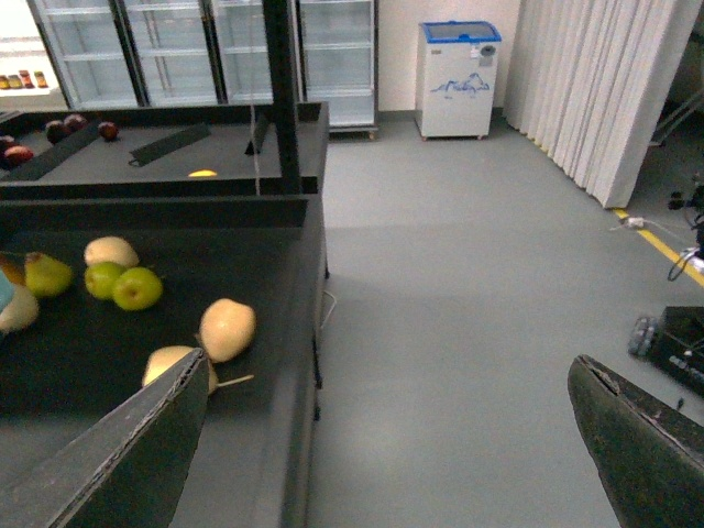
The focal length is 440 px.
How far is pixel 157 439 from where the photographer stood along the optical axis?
0.077m

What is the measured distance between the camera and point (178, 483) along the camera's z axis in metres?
0.086

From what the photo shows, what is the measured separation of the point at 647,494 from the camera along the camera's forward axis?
0.251ft

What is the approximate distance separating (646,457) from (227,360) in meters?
0.635

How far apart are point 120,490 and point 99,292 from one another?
2.609ft

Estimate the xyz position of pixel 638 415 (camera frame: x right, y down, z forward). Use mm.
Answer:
(51, 26, 78)

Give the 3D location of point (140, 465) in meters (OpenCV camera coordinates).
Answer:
(-0.035, 0.033, 0.072)

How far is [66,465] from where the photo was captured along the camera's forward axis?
0.213 feet

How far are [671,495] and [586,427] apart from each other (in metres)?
0.021

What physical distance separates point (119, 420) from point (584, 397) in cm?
9.2

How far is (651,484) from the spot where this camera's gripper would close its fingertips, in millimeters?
53

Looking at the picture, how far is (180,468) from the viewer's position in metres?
0.086

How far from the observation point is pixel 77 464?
0.065 metres

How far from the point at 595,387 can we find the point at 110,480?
90 millimetres

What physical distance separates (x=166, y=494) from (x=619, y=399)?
8.7cm

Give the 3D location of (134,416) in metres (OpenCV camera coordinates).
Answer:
(-0.038, 0.025, 0.075)

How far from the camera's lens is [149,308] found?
756mm

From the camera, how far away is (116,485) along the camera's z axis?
67 mm

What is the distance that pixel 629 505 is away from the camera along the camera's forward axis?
3.18 inches
